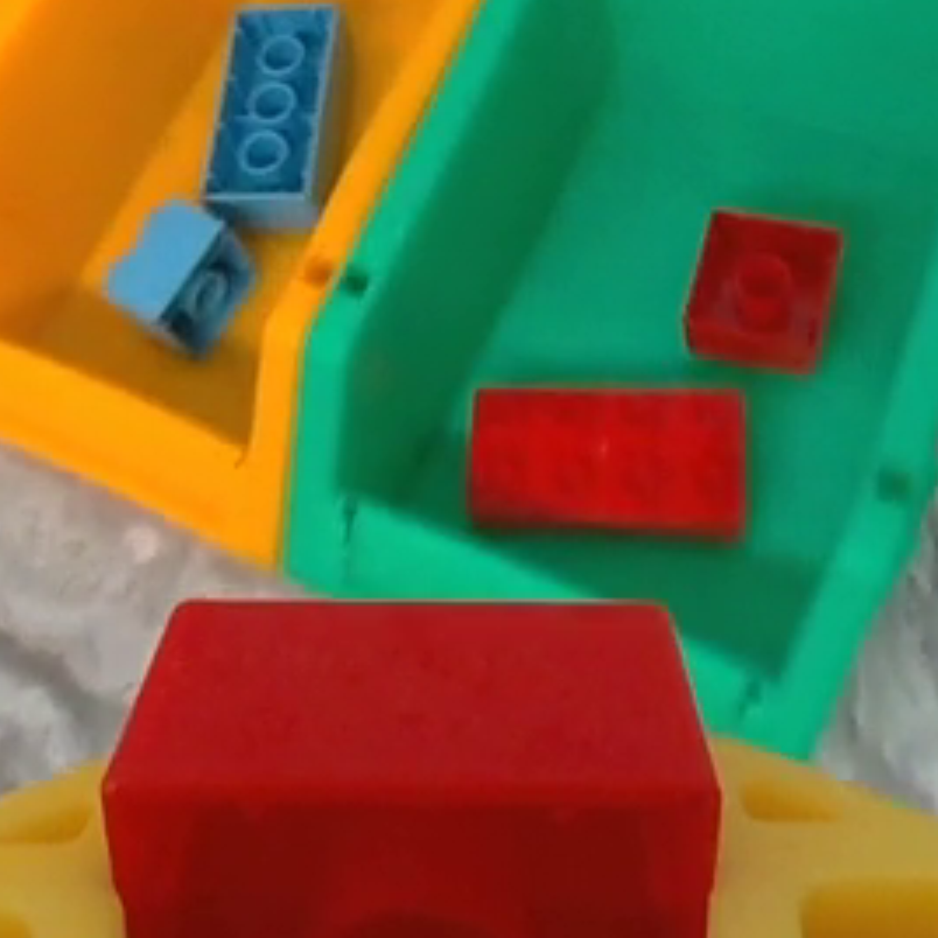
Input: Scanning the photo bottom row first and moving up, which gets encountered later, the small blue brick at (274, 145) or the red rectangular plastic brick at (617, 460)?
Output: the small blue brick
Input: To group a napkin with the small blue brick at (274, 145), which side of the photo, left or right, should it be placed on?
Output: left
Input: To protect a centred gripper from the red rectangular plastic brick at (617, 460), on which side should a bumper pad go, right or left?
Output: right
Input: Once the picture is rotated 180 degrees, which would have the larger top-origin y pixel value, the small blue brick at (274, 145) or the red rectangular plastic brick at (617, 460)?
Output: the small blue brick
Input: Which way would you flick the red rectangular plastic brick at (617, 460), right or left from the camera's view, to widen its gap to the small blue brick at (274, 145)?
Output: right
